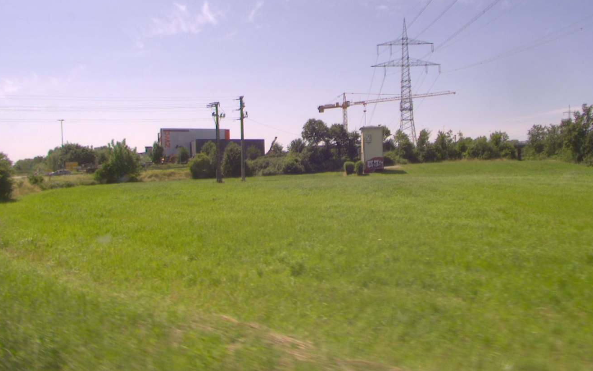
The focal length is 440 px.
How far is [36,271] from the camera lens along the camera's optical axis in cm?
885

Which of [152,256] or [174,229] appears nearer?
[152,256]

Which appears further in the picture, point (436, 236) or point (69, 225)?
point (69, 225)

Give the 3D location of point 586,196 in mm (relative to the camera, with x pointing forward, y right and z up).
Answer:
(28694, 19669, -698)

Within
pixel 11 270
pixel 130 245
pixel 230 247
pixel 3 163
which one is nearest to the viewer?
pixel 11 270

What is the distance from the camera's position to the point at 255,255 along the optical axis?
43.9 feet

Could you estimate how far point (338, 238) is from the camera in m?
15.4

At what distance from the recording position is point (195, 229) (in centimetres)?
1897

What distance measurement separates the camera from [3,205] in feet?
127

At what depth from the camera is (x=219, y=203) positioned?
32.4m

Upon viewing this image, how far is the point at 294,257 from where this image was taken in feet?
42.1

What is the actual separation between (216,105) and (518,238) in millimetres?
70643

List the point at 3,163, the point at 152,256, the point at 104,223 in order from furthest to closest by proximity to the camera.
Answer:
the point at 3,163 → the point at 104,223 → the point at 152,256

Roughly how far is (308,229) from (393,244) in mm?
5049

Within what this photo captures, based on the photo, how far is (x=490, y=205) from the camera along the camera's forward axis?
25.8 metres

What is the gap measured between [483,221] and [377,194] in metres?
15.9

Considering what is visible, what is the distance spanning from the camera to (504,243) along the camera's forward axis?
13877 mm

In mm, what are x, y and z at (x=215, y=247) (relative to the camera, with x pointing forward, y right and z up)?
(14830, -2624, -1962)

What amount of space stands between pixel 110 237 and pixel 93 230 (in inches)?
97.7

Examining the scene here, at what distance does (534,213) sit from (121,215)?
2255cm

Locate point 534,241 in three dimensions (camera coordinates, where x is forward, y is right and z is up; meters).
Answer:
(13.08, 7.26, -1.66)

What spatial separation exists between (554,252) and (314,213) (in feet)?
42.3

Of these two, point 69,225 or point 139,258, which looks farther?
point 69,225
